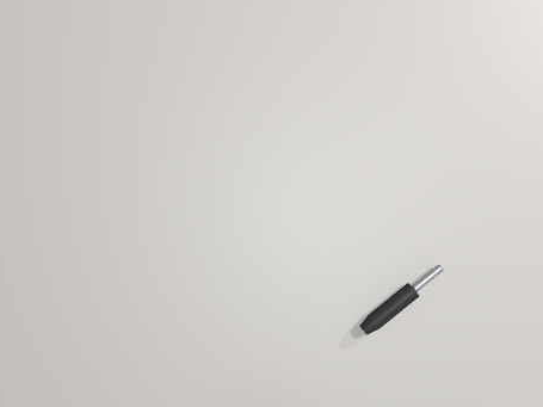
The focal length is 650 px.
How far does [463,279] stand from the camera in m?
0.327

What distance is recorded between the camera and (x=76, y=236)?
0.327 metres

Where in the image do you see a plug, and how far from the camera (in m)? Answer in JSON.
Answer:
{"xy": [396, 302], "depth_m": 0.318}

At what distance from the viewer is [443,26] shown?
0.324 metres

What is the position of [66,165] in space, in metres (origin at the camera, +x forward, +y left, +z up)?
(0.326, 0.102, 0.019)

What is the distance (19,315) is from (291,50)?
19.0cm

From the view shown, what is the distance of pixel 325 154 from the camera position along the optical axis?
326mm

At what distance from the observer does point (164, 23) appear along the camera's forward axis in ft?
1.064

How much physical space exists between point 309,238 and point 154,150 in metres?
0.089

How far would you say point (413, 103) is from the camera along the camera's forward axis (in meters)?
0.325

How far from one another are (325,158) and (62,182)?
0.131m

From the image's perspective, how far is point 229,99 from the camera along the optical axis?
0.325 m

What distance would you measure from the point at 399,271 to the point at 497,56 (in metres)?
0.120

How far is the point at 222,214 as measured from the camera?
12.85 inches

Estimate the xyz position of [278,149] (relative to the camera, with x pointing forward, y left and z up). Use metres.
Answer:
(0.326, -0.004, 0.027)
